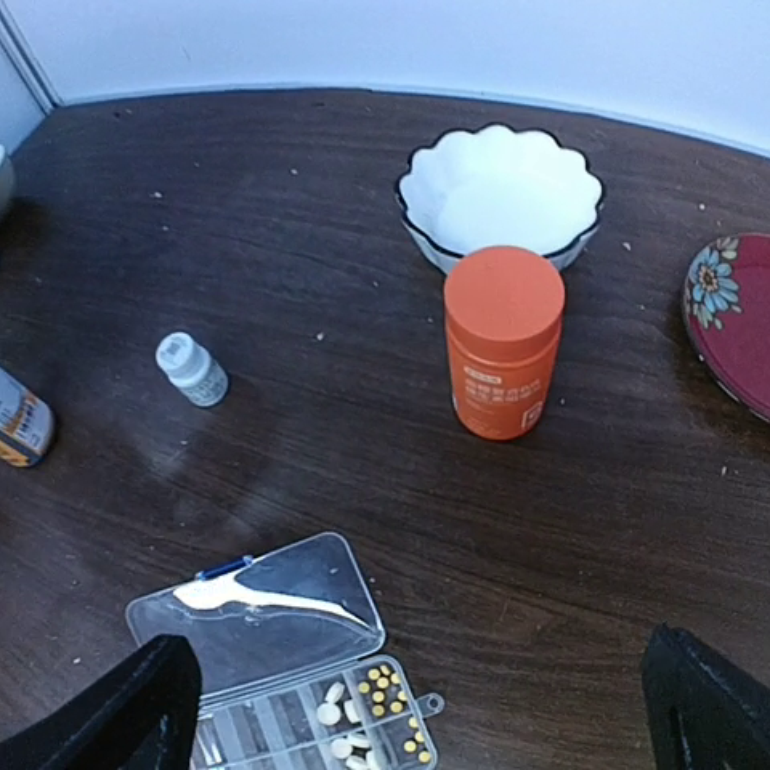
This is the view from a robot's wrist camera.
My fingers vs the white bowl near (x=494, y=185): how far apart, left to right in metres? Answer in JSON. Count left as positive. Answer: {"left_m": -0.059}
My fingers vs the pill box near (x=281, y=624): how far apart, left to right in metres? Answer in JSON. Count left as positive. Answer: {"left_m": 0.069}
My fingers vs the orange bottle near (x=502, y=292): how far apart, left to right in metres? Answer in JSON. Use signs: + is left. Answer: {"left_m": -0.036}
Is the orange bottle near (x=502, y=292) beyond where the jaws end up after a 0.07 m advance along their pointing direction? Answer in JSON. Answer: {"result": true}
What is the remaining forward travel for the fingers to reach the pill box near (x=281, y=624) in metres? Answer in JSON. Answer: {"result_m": 0.121}
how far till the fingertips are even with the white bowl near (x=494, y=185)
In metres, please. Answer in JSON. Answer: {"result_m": 0.354}
